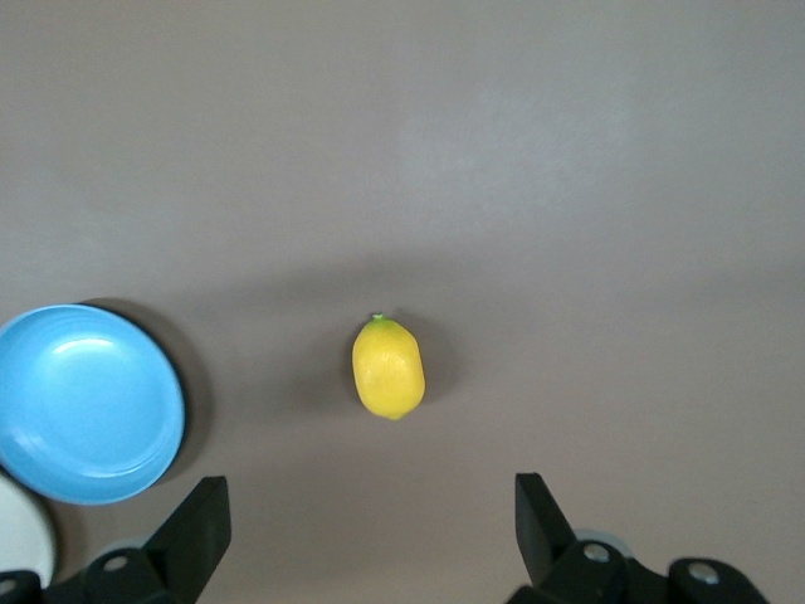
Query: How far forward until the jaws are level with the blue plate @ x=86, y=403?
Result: About 29.8 cm, forward only.
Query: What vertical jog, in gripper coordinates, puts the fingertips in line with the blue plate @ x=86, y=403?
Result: The gripper should go 7.1 cm down.
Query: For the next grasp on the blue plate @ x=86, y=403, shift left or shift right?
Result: I'm going with left.
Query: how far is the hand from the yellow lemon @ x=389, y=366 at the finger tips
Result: I estimate 22.8 cm.
